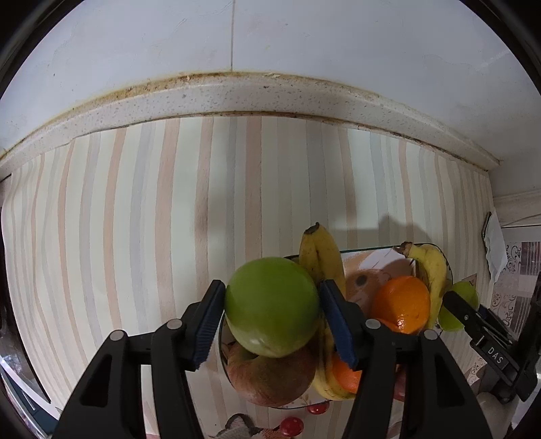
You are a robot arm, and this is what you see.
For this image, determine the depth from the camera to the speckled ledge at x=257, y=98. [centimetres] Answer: Around 16.2 cm
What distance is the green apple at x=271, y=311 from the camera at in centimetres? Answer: Around 8.5 cm
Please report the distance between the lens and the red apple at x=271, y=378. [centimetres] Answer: Around 10.0 cm
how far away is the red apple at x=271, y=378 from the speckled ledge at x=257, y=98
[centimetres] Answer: Around 21.8 cm
